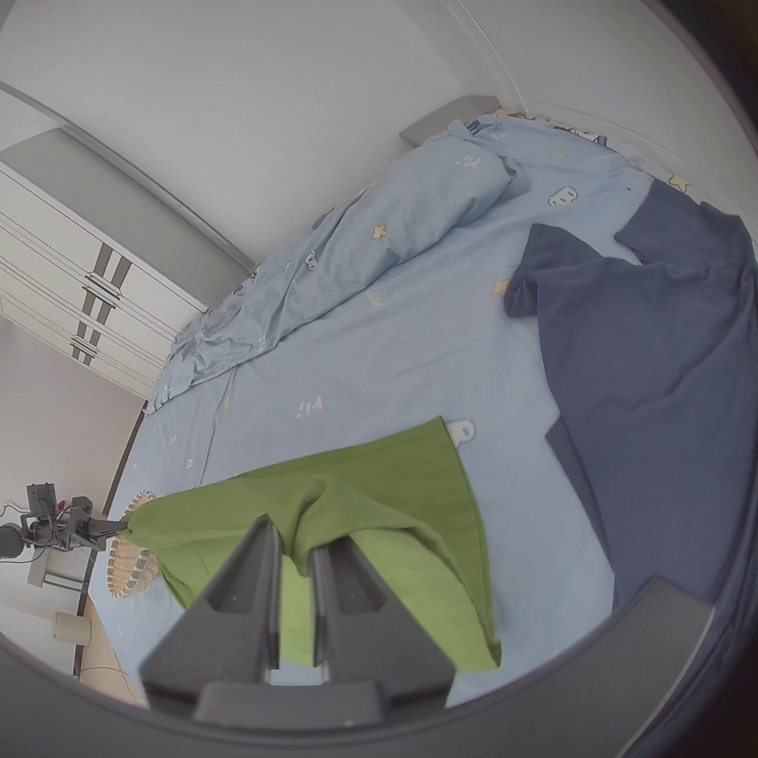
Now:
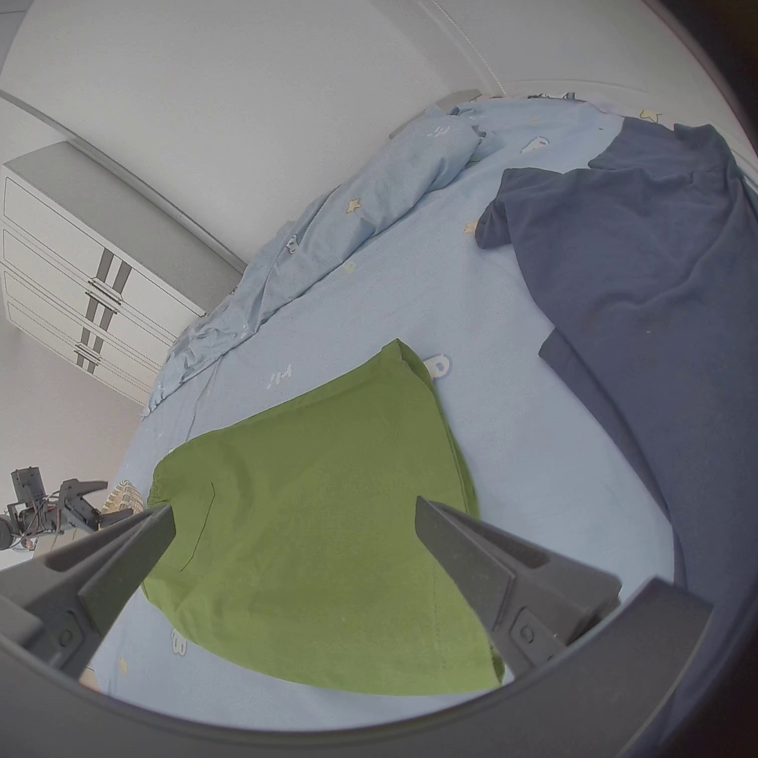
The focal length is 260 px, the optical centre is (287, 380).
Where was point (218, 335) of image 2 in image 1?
[232, 345]
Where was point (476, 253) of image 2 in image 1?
[503, 320]
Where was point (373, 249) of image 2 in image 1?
[398, 283]
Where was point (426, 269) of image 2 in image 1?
[454, 324]
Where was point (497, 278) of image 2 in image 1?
[519, 352]
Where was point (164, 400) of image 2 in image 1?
[171, 400]
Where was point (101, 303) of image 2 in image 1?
[98, 297]
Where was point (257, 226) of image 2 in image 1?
[260, 219]
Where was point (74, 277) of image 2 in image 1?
[70, 271]
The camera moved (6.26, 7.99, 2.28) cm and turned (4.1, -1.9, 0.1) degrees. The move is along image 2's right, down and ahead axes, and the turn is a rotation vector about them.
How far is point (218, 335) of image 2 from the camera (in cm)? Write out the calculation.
In image 1: (232, 345)
Lens distortion: small
With the camera's turn undone = (232, 345) rotated by (-4.1, 1.9, -0.1) degrees = (241, 364)
Parallax in y = 364 − 335 = 29 px
Pixels from centre = 364 − 380 = -16 px
Depth = (focal length × move down − pixels from centre × move ahead) / parallax = (260 × 7.99 − (-16) × 2.28) / 29 = (2077.4 − (-36.48)) / 29 = 2113.88 / 29 = 72.9 cm
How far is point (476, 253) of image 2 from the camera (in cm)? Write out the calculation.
In image 1: (503, 320)
Lens distortion: too large to triangulate
Estimated depth ≈ 22.1 cm
